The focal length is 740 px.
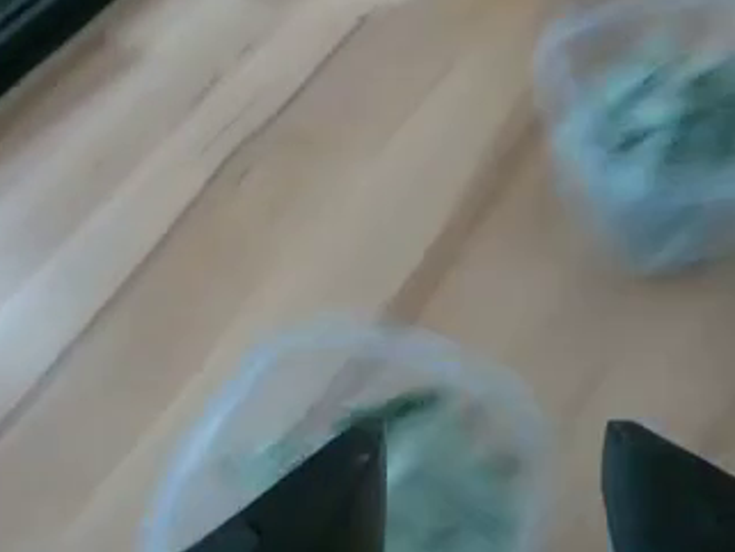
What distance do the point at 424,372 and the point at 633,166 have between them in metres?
0.092

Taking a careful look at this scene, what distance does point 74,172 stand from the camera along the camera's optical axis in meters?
0.328

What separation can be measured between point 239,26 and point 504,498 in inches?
10.71

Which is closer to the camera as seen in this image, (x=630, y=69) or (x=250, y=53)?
(x=630, y=69)

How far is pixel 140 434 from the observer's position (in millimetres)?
252

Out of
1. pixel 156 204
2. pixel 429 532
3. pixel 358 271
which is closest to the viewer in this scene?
pixel 429 532

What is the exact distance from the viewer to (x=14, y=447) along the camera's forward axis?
258 mm

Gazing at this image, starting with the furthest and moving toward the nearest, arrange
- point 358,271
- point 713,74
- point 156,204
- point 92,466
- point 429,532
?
1. point 156,204
2. point 358,271
3. point 92,466
4. point 713,74
5. point 429,532

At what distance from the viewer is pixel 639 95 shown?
221 mm

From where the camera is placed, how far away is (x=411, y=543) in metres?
0.166

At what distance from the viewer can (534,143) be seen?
28.9 centimetres

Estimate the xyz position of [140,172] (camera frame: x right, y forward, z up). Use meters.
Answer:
(-0.093, 0.321, 0.042)

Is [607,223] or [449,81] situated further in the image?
[449,81]

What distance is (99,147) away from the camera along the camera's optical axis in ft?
1.097

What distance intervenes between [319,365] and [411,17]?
0.584 feet

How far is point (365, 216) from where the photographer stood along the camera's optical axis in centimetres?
28.5

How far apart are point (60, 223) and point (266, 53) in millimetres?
117

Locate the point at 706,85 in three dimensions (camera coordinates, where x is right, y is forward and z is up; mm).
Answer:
(104, 222, 58)

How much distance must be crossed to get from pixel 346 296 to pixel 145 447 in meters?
0.084

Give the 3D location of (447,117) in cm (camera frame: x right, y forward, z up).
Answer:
(3.3, 30.5, 6.4)

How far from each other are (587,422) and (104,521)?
0.155m

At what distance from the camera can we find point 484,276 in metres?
0.260

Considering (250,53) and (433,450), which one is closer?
(433,450)
